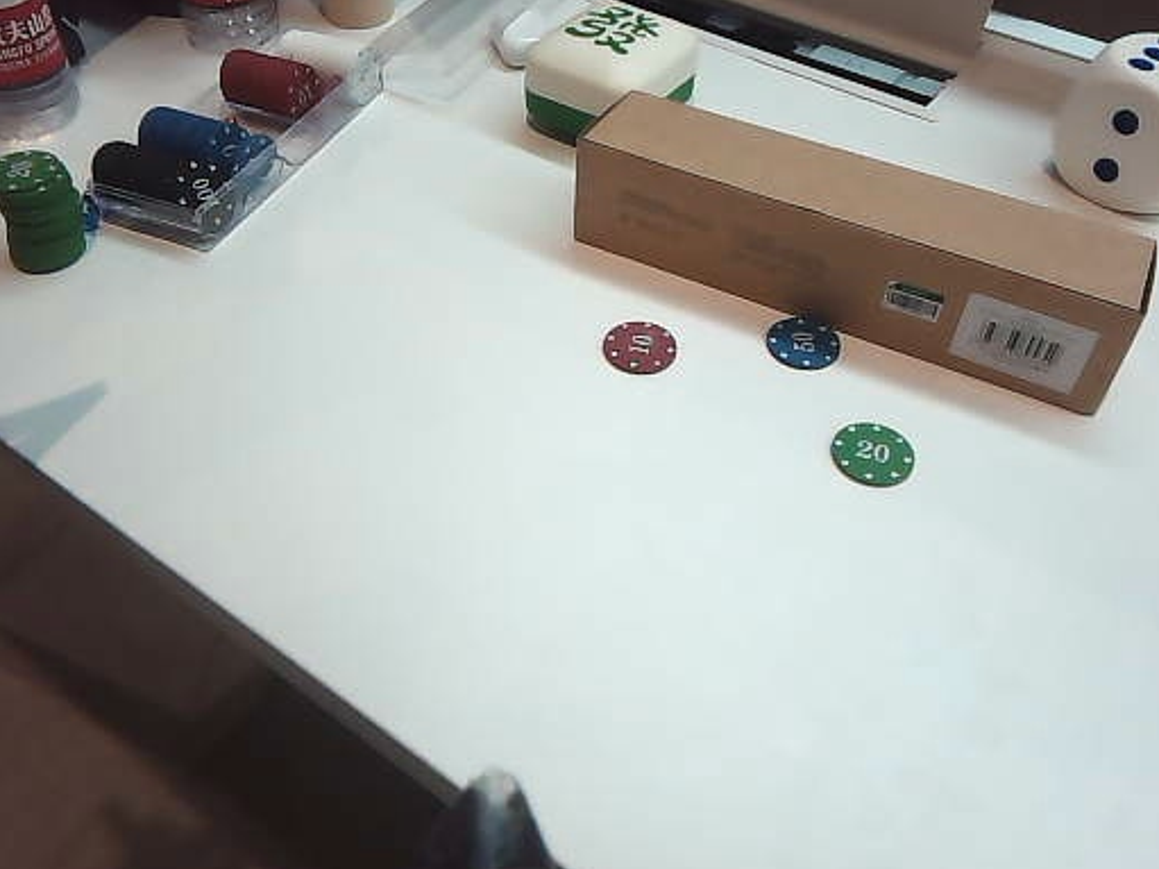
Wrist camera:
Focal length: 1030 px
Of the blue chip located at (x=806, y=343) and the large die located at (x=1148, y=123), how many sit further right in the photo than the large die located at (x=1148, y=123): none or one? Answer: None
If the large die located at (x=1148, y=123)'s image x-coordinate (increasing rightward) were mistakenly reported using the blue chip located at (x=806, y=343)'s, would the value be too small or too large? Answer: Too small
